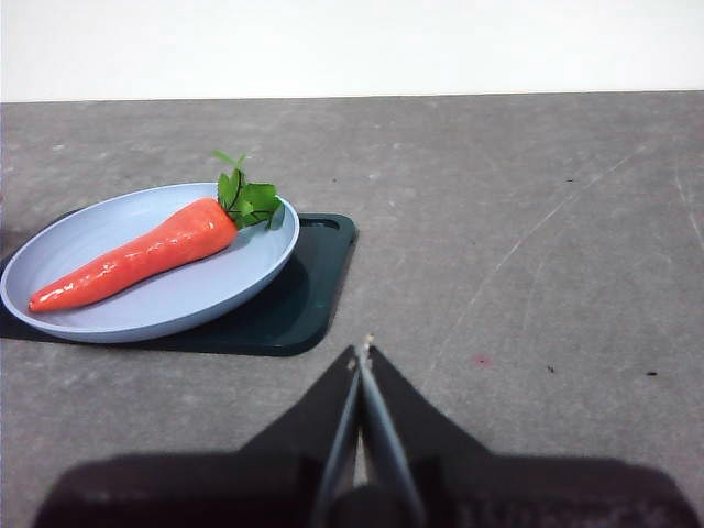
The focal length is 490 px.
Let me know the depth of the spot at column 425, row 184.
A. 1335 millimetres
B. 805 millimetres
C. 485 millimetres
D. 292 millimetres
C.
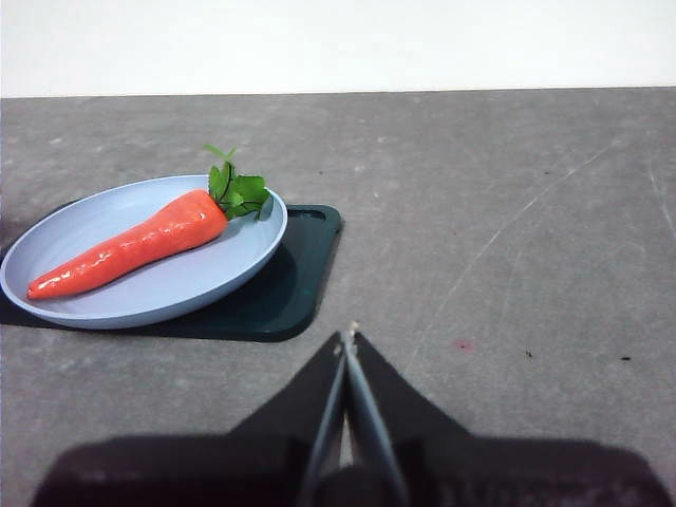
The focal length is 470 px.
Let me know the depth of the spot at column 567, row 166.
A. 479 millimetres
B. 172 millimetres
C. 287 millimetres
A.
